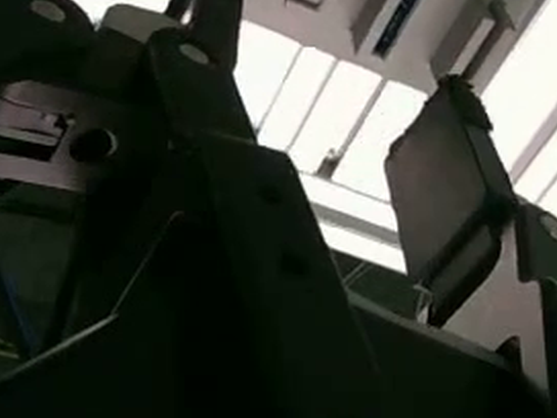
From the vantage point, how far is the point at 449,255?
5.00 inches

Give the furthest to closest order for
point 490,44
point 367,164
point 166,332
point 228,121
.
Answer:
point 367,164, point 490,44, point 228,121, point 166,332

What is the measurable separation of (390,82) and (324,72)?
0.028m

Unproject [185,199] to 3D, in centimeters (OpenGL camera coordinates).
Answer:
(-1.0, 0.1, -9.1)

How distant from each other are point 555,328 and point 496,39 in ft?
0.726

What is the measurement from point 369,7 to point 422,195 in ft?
0.583

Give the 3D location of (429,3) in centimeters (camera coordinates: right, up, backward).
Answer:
(5.9, 8.0, -31.1)

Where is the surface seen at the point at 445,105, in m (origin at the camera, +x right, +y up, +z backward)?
(0.030, 0.019, -0.146)

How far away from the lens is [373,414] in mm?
70

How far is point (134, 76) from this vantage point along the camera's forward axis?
107mm

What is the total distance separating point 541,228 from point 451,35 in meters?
0.208

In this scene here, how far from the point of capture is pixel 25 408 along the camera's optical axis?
6.7 cm

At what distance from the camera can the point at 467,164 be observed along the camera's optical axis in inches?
5.18

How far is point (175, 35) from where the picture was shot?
115 millimetres

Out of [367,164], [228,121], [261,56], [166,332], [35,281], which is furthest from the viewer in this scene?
[35,281]

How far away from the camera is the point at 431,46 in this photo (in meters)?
0.322

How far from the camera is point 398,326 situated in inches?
3.62

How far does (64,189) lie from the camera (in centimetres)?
10.3

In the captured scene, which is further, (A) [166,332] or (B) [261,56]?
(B) [261,56]

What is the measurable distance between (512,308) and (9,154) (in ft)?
0.216

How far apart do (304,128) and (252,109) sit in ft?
0.079

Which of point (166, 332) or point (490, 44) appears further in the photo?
point (490, 44)

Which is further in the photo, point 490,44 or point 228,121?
point 490,44
